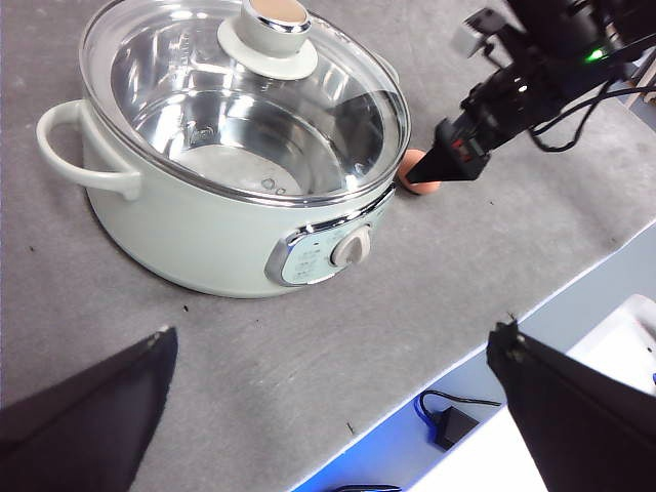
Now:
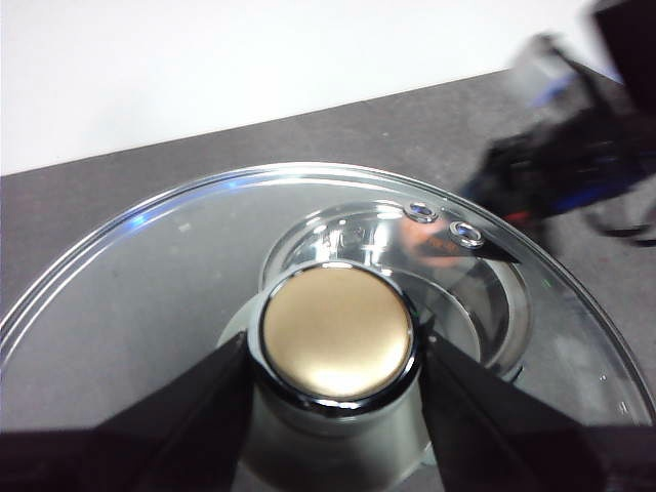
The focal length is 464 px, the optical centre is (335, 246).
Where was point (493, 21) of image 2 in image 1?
out of view
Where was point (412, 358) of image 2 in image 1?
moved
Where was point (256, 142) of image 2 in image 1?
out of view
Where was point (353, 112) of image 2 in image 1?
out of view
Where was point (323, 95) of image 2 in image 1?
out of view
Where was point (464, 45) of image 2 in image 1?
out of view
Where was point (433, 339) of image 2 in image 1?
on the gripper
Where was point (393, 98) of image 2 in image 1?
out of view
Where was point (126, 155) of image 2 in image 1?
out of view
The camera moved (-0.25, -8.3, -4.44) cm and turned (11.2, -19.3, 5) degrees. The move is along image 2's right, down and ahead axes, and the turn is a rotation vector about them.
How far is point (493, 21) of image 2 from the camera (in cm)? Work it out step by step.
Match in image 1: out of view, so can't triangulate
Depth by eye ≈ 90.7 cm
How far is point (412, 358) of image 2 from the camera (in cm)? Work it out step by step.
Match in image 1: it moved, so can't triangulate
Depth by eye ≈ 10.5 cm
